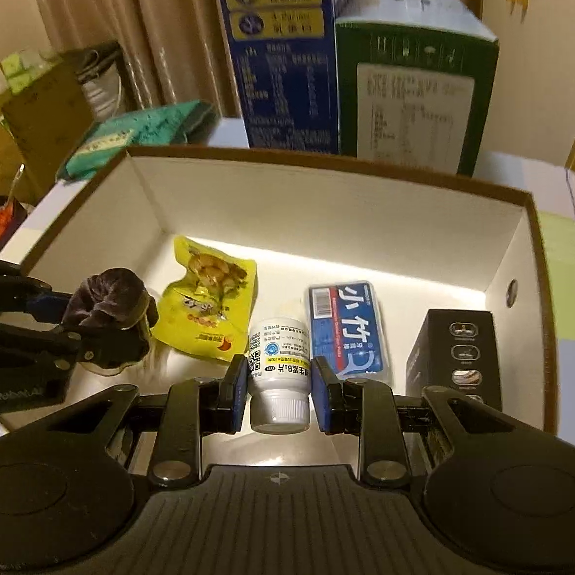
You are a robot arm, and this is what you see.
Seen from the camera, the small white pill bottle at 279,362 lies at a depth of 0.133 m.
In this image, the depth of the green carton at 417,75 is roughly 0.235 m.
The real width of the yellow snack packet at 208,310 is roughly 0.077 m.
The camera sees the black carton at 456,354 at a depth of 0.185 m.
In the real scene, the tall blue carton at 279,36 and the green carton at 417,75 are separated by 0.113 m, point to point.
